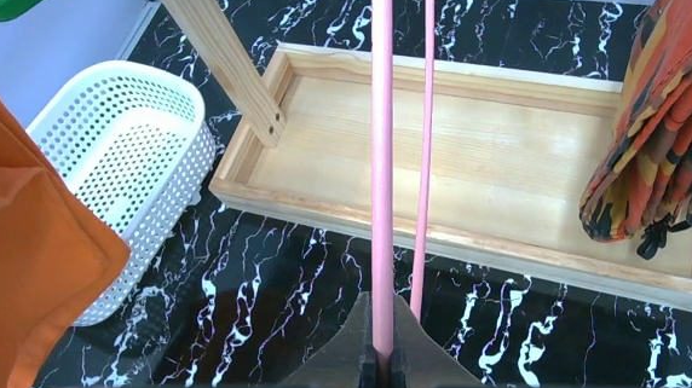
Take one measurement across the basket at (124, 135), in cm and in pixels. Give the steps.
Physical size ~ 27.3 cm
Edges: (102, 62), (151, 260)
Size in pixels = sqrt((151 - 102)**2 + (260 - 62)**2) = 204 px
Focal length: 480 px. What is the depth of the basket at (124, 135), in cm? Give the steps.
Distance = focal length * physical size / size in pixels = 480 * 27.3 / 204 = 64.2 cm
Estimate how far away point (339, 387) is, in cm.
7.7
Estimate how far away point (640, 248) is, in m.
0.472
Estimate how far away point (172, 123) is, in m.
0.668
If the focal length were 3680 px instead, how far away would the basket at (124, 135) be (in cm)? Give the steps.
Distance = focal length * physical size / size in pixels = 3680 * 27.3 / 204 = 492.5 cm
